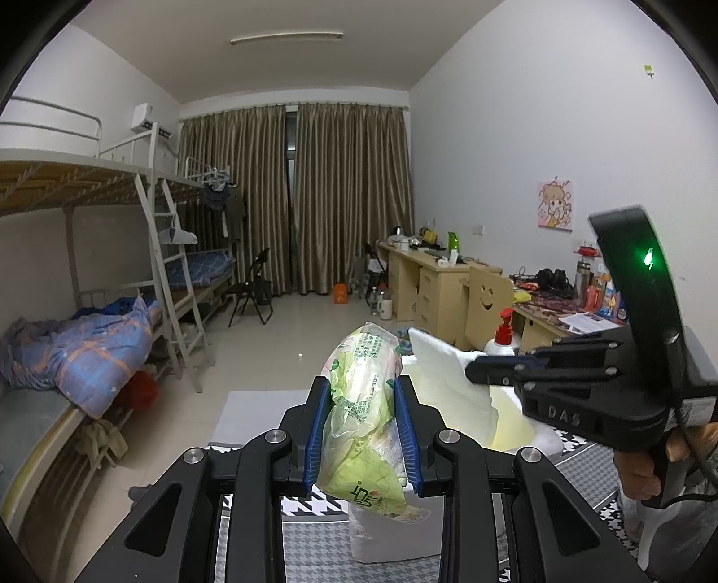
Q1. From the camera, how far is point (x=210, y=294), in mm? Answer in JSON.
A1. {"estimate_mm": 2851}

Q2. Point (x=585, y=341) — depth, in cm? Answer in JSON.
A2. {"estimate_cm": 15.2}

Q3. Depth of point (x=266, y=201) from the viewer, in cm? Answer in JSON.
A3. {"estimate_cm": 331.7}

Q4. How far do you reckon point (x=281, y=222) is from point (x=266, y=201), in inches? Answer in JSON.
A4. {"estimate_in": 14.1}

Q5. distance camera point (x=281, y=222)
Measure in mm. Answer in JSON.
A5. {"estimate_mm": 3454}

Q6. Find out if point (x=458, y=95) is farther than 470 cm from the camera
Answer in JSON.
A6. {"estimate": false}

